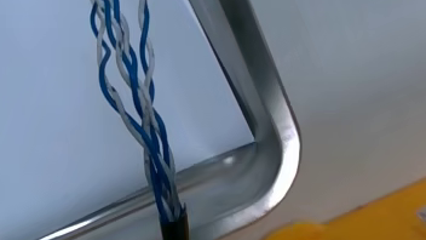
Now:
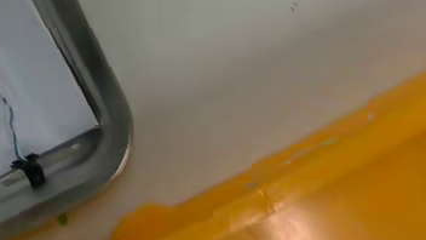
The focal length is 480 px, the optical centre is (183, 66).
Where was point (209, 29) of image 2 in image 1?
[387, 36]
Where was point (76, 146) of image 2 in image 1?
[230, 160]
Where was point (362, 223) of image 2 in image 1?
out of view
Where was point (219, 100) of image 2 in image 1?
[387, 115]
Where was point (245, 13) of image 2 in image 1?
out of view
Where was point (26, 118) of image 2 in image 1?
[176, 128]
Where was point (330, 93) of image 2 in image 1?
out of view
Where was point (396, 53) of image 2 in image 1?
out of view
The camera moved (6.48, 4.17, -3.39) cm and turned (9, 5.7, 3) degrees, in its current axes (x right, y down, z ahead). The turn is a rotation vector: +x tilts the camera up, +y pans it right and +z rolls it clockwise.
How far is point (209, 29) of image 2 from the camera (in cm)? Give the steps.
Same point in image 1: (387, 36)
Lens distortion: small
Without the rotation = (387, 36) rotated by (-9, -5.7, -3) degrees = (333, 102)
Parallax in x = 333 − 209 = 124 px
Pixels from centre = 333 − 183 = 150 px
Depth = (focal length × move right − pixels from centre × move ahead) / parallax = (480 × 6.48 − 150 × (-3.39)) / 124 = (3110.4 − (-508.5)) / 124 = 3618.9 / 124 = 29.2 cm
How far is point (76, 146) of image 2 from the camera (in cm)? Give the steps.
Same point in image 1: (230, 160)
Lens distortion: small
Without the rotation = (230, 160) rotated by (-9, -5.7, -3) degrees = (190, 239)
Parallax in x = 190 − 76 = 114 px
Pixels from centre = 190 − 183 = 7 px
Depth = (focal length × move right − pixels from centre × move ahead) / parallax = (480 × 6.48 − 7 × (-3.39)) / 114 = (3110.4 − (-23.73)) / 114 = 3134.13 / 114 = 27.5 cm
